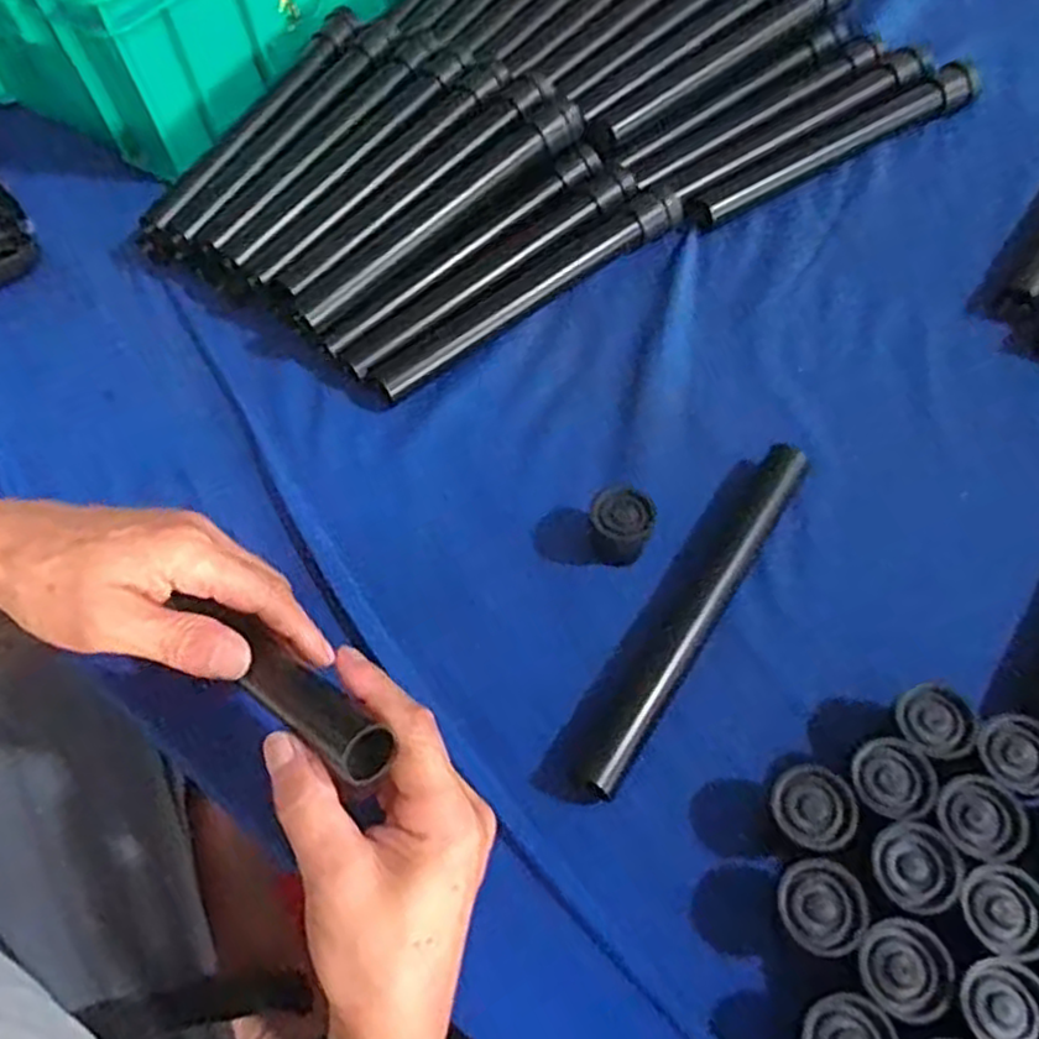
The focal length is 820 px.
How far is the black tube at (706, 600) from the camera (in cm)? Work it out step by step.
Opposite edges: (789, 447), (586, 787)
Physical span ≈ 20.9 cm
Span in pixels = √((789 − 586)² + (787 − 447)²) = 396 px
Depth = focal length × physical span / span in pixels = 820 × 20.9 / 396 = 43.3 cm
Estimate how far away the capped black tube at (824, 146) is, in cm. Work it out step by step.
Opposite edges: (691, 217), (975, 75)
Physical span ≈ 23.1 cm
Span in pixels = √((975 − 691)² + (217 − 75)²) = 318 px
Depth = focal length × physical span / span in pixels = 820 × 23.1 / 318 = 59.6 cm
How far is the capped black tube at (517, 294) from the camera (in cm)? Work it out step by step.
Opposite edges: (379, 385), (679, 197)
Physical span ≈ 23.9 cm
Span in pixels = √((679 − 379)² + (385 − 197)²) = 354 px
Depth = focal length × physical span / span in pixels = 820 × 23.9 / 354 = 55.4 cm
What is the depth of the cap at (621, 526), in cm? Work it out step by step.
Opposite edges: (622, 485), (621, 566)
Physical span ≈ 4.5 cm
Span in pixels = √((622 − 621)² + (566 − 485)²) = 81 px
Depth = focal length × physical span / span in pixels = 820 × 4.5 / 81 = 45.6 cm
